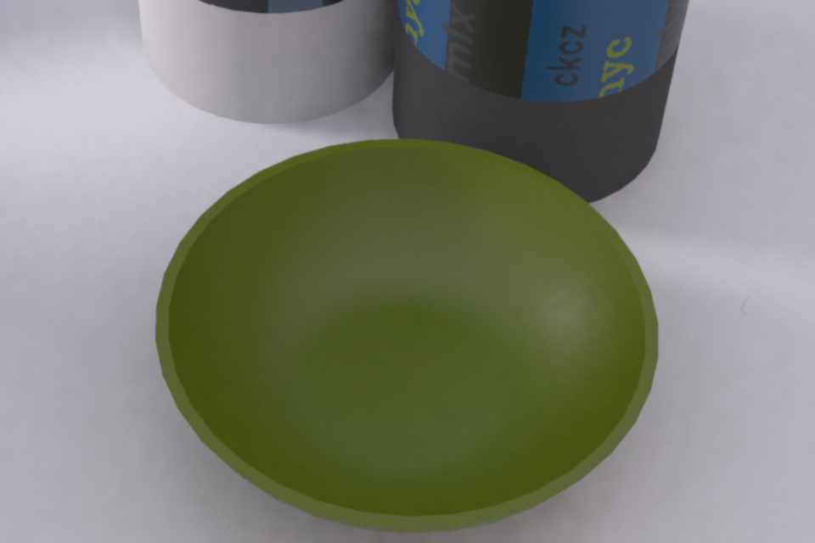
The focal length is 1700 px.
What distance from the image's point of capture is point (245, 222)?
0.416 m

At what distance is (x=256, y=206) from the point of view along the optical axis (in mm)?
418

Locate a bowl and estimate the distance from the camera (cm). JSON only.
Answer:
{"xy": [407, 334], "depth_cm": 42.2}

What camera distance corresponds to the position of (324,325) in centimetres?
42.2

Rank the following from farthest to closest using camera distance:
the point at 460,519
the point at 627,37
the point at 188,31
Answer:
the point at 188,31 > the point at 627,37 > the point at 460,519

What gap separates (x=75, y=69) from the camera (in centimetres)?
48.6

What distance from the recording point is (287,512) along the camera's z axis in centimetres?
39.1

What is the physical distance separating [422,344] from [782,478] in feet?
0.302

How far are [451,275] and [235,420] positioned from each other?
0.073m

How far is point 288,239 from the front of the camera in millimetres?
424

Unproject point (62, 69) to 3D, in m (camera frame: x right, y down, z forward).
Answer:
(-0.098, -0.058, 0.485)

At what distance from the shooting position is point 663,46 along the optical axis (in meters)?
0.430

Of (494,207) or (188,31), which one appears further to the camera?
(188,31)

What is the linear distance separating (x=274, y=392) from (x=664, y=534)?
0.097 metres

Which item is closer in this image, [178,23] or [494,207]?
[494,207]

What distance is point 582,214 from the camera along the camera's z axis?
0.415 m

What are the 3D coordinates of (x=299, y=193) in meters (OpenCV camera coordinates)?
(-0.027, -0.020, 0.424)

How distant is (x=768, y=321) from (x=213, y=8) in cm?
16.5
